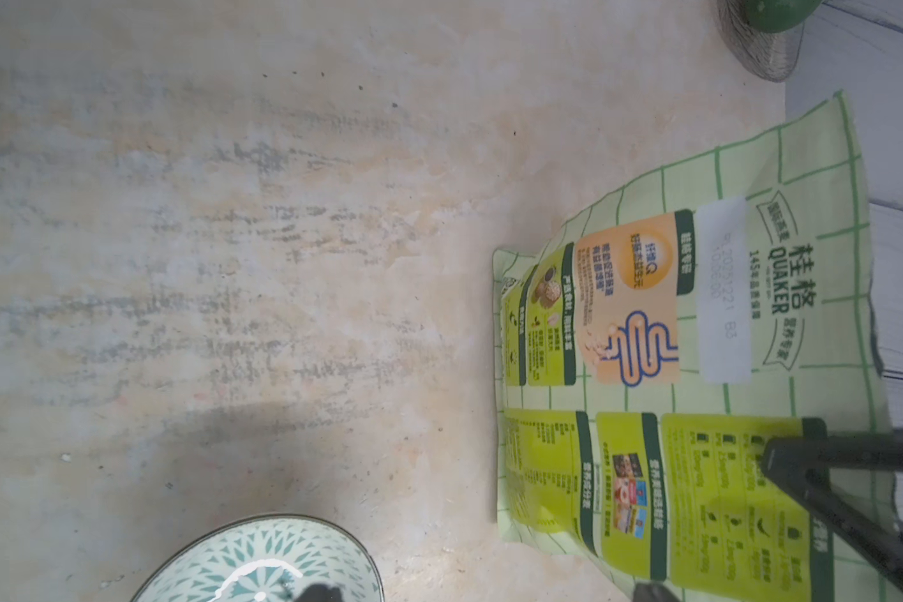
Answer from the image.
The side of the gripper that the patterned dish seen at [214, 597] is on is the left.
Along where the gripper points, the separation between its tips and the patterned dish seen at [214, 597] is 87 millimetres.
